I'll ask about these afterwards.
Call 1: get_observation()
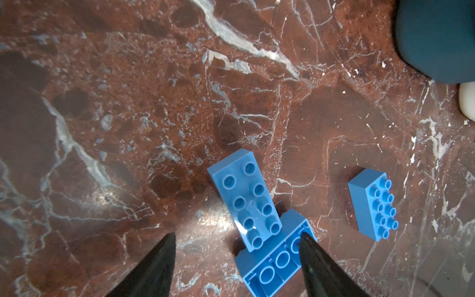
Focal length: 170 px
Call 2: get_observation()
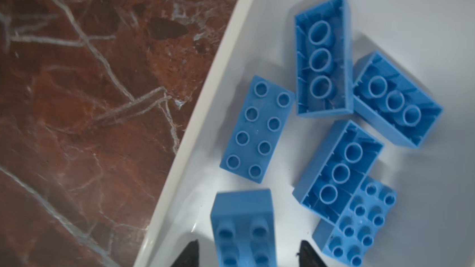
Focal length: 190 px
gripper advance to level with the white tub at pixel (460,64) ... 6.3 cm
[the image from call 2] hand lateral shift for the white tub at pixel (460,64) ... 13.4 cm to the right
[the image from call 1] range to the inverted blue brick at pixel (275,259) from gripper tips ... 5.4 cm
